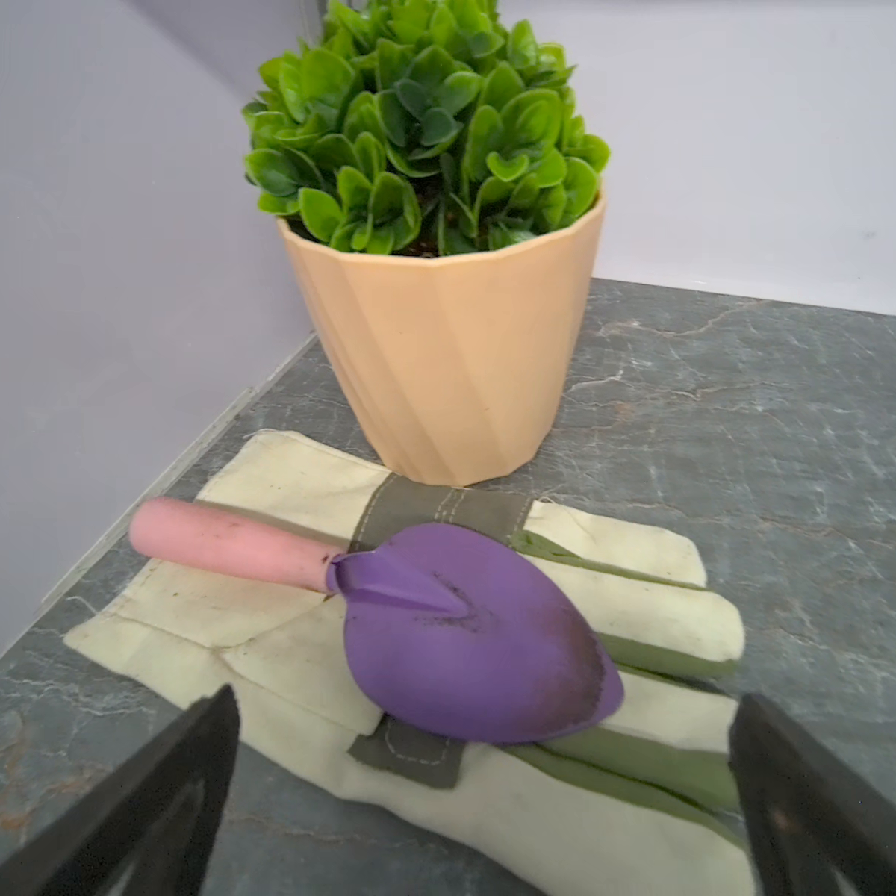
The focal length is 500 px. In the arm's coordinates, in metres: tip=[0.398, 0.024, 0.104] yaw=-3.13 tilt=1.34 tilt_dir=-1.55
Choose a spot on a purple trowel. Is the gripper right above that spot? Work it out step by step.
Purple trowel: at (475, 635)
Going straight down, the gripper lands at: (477, 867)
Error right in the picture ≈ 0.001 m
Error up in the picture ≈ 0.055 m
Picture right, in the arm's axes = (cos(yaw), sin(yaw)) = (cos(-3.13), sin(-3.13)) = (-1.000, -0.012)
Picture up, in the arm's axes = (-sin(yaw), cos(yaw)) = (0.012, -1.000)
Move = error right · picture right + error up · picture up = 0.001 · (-1.000, -0.012) + 0.055 · (0.012, -1.000) = (0.000, -0.055) m
New position = tip + move = (0.398, 0.024) + (0.000, -0.055) = (0.398, -0.031) m
Distance to move = √(0.000² + (-0.055)²) = 0.055 m
Lined up (within 0.02 m)? 0.055 ≥ 0.02, so no
